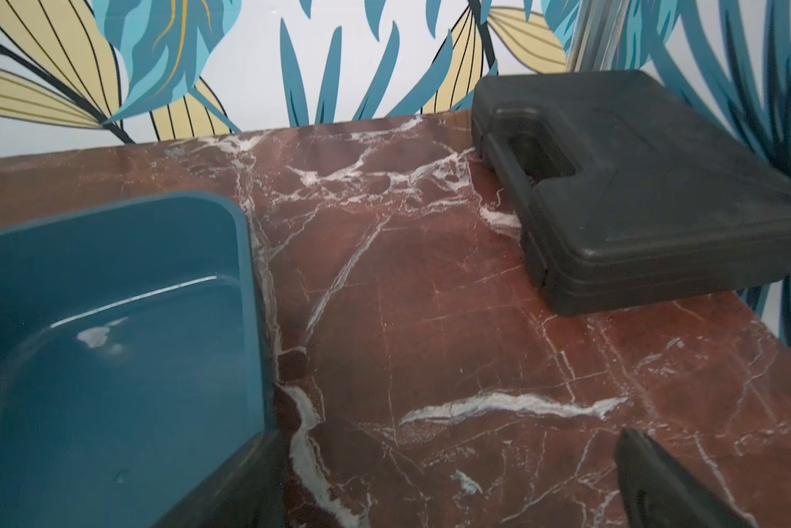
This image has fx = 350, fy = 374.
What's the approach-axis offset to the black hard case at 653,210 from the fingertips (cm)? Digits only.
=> 14.2
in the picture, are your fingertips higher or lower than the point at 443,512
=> higher
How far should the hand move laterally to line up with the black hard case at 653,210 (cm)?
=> right 12.5
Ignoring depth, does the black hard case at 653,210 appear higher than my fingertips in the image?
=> yes
